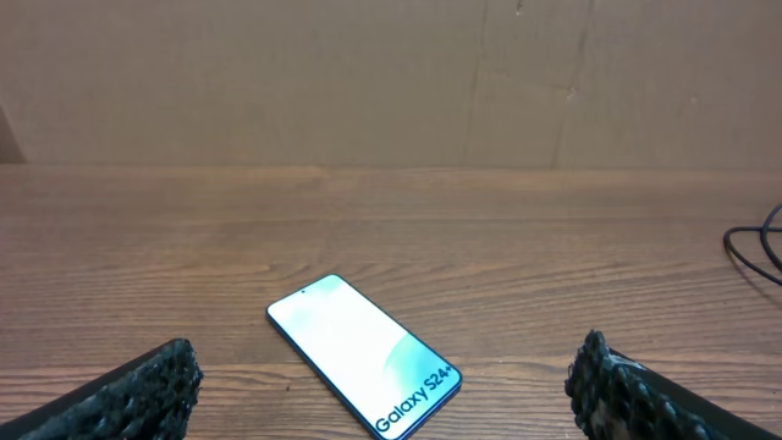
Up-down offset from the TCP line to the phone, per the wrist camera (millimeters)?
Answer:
Down by 146 mm.
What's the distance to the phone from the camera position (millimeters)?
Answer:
Roughly 277 mm.
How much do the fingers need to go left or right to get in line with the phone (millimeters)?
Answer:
Left by 3 mm.
